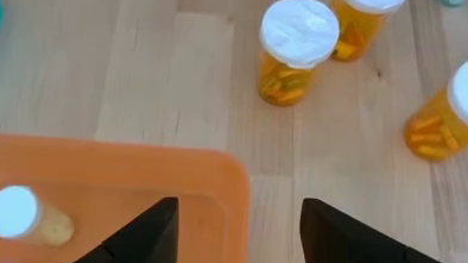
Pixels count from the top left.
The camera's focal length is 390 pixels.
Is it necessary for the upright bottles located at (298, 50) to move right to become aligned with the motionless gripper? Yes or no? No.
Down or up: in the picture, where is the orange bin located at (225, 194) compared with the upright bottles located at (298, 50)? down
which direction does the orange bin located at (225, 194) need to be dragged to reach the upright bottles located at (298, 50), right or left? right
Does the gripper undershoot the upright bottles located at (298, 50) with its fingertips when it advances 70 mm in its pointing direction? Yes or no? Yes.
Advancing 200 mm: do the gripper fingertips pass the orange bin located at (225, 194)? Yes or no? Yes.
